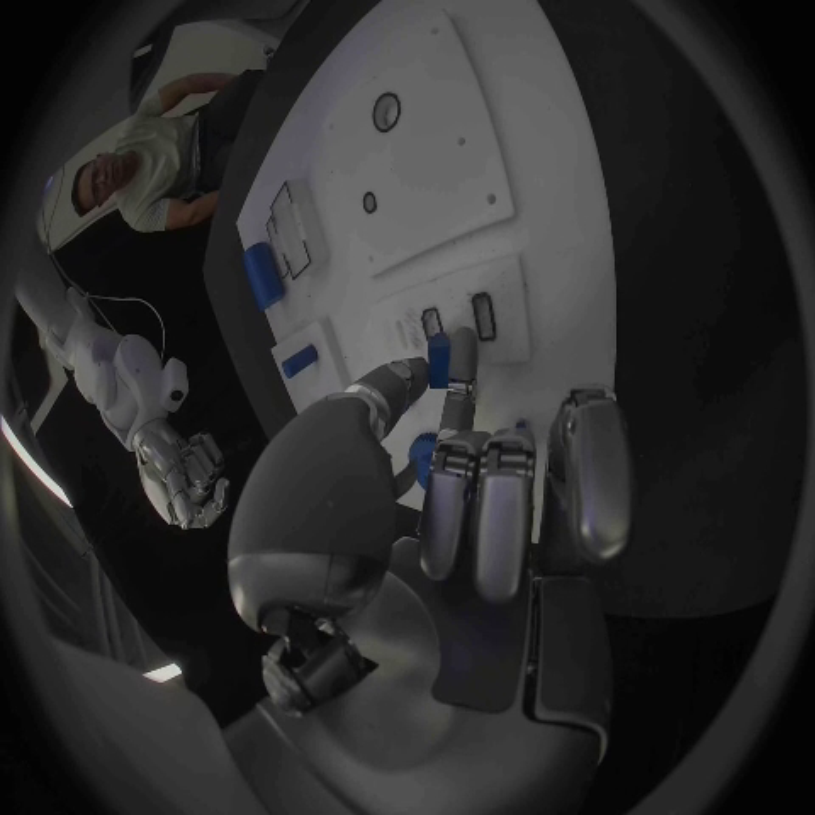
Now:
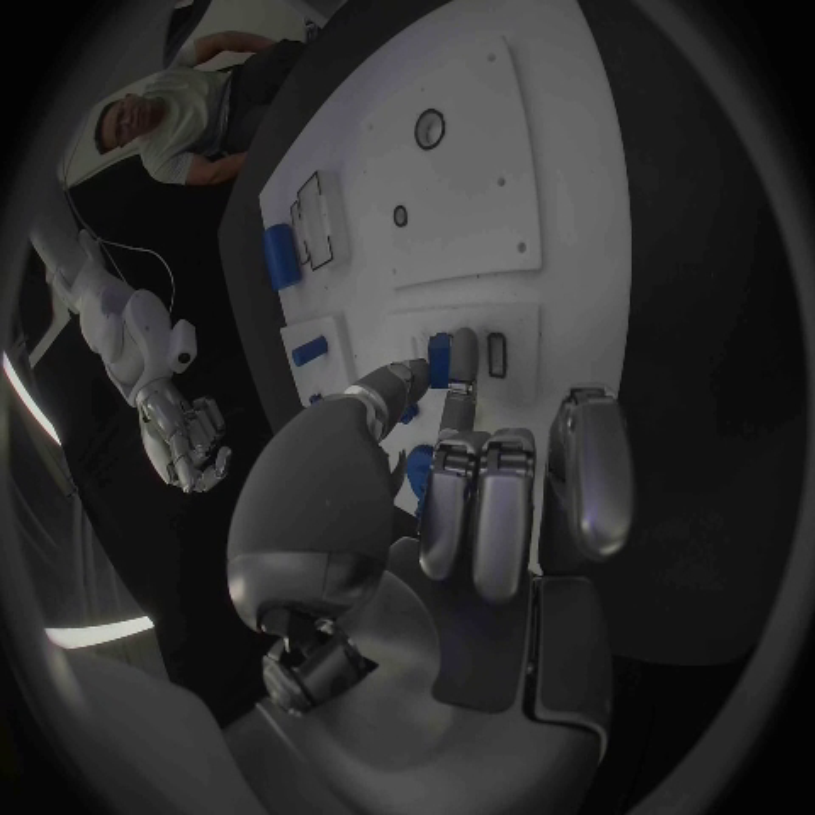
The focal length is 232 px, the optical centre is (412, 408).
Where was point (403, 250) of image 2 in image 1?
[376, 235]
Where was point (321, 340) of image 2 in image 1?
[310, 348]
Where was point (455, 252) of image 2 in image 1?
[427, 222]
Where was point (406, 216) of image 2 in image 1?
[375, 201]
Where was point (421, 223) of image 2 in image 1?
[391, 203]
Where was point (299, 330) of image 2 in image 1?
[288, 344]
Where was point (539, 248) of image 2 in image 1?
[509, 195]
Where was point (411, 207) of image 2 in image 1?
[379, 191]
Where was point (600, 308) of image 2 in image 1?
[582, 242]
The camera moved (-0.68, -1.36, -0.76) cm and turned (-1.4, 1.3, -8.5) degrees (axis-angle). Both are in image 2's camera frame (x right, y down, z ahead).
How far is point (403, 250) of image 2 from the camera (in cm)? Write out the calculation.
In image 1: (376, 235)
Lens distortion: too large to triangulate
Depth by eye ≈ 14.5 cm
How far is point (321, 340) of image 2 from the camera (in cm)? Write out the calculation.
In image 1: (310, 348)
Lens distortion: too large to triangulate
Depth by eye ≈ 22.2 cm
